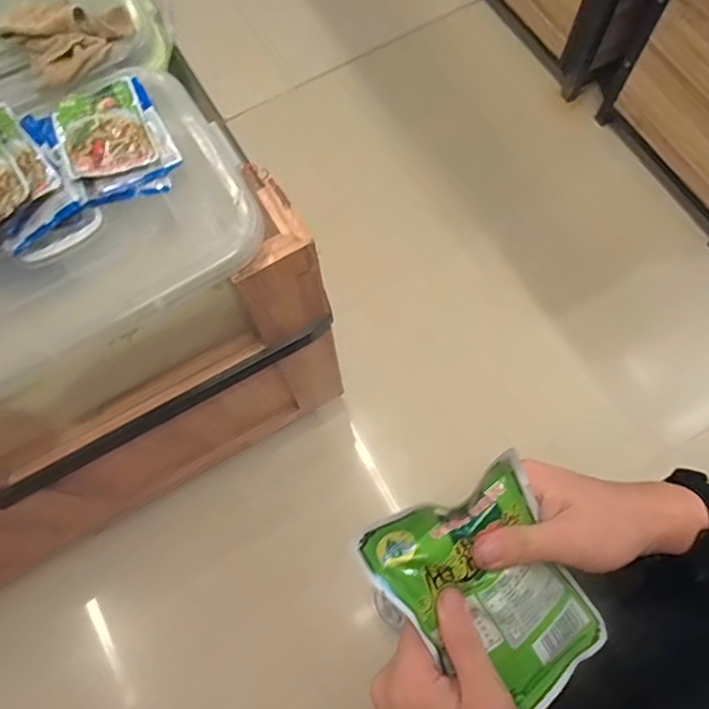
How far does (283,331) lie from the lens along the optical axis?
911 mm

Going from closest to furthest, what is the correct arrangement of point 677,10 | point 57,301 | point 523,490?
point 523,490 < point 57,301 < point 677,10

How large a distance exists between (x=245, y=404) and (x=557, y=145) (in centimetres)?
139.1

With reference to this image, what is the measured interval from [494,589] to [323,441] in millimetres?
1494

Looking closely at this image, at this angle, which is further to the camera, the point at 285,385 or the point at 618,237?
the point at 618,237

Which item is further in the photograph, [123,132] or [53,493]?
[53,493]

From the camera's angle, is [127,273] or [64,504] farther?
[64,504]

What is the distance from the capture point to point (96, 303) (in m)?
0.696

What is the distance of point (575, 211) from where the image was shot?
1930 millimetres

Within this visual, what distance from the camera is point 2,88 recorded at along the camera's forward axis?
767 mm

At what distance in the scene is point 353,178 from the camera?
71.59 inches

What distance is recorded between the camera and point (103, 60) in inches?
29.53

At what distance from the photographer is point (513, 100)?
185.7 centimetres

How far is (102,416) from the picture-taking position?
3.013ft

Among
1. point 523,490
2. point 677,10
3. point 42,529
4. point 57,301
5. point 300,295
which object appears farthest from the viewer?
point 677,10

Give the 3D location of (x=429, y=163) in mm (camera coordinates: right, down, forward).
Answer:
(256, -650, 1910)

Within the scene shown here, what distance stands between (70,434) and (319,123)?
126.0 cm

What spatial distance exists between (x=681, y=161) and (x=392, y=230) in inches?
34.25

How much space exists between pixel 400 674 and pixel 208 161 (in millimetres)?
639

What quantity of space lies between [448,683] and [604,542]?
0.117m

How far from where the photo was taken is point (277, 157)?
1.743m

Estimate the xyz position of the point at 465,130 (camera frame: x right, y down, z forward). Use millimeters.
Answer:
(379, -762, 1912)

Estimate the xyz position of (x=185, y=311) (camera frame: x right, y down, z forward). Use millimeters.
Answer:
(-237, -60, 787)
